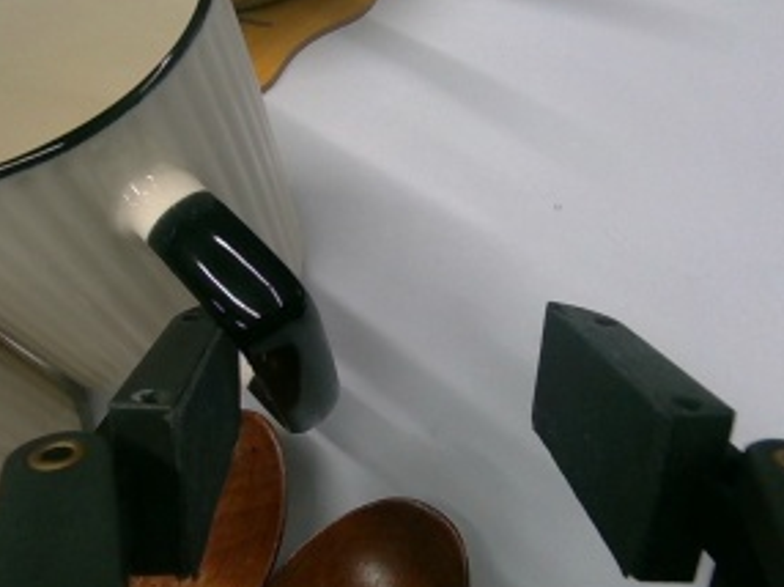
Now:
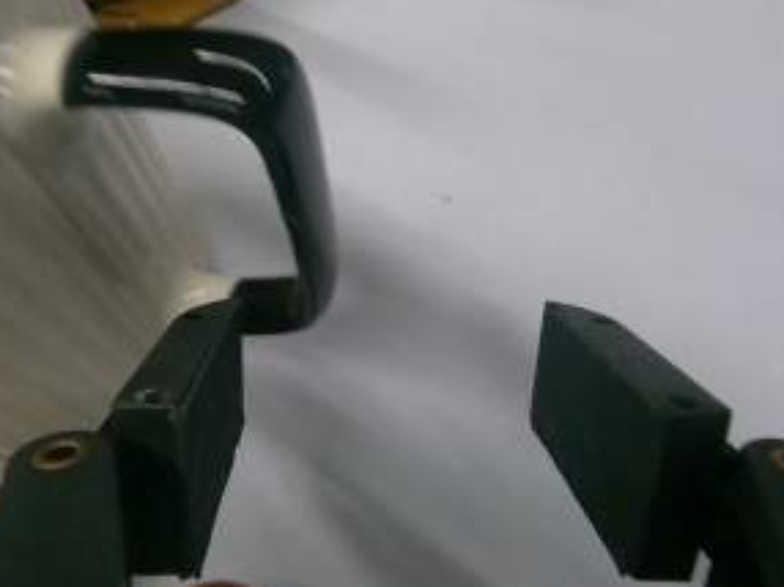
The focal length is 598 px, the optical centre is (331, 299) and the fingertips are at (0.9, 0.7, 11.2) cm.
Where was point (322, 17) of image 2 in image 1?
[440, 36]
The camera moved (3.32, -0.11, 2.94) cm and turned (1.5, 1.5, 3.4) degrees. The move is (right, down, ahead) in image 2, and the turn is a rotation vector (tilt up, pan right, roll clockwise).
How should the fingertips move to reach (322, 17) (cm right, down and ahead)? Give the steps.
Same point in image 1: (440, 36)
Lens distortion: small
Corrected for the turn = (440, 36) rotated by (-1.5, -1.5, -3.4) degrees = (408, 50)
Disparity in x = 408 - 322 = 86 px
Pixels from centre = 408 - 331 = 77 px
Depth = (focal length * move right - pixels from centre * move ahead) / disparity = (598 * 3.32 - 77 * 2.94) / 86 = (1985.36 - 226.38) / 86 = 1758.98 / 86 = 20.5 cm
Right of the camera = (x - centre x) * depth / focal length = (322 - 331) * 20.5 / 598 = -0.3 cm
Down from the camera = (y - centre y) * depth / focal length = (17 - 299) * 20.5 / 598 = -9.7 cm
From the fingertips = (right, down, depth) - fingertips = (-0.3, -9.7, 20.5) - (0.9, 0.7, 11.2) = (-1.2, -10.4, 9.3) cm
Between the fingers? no
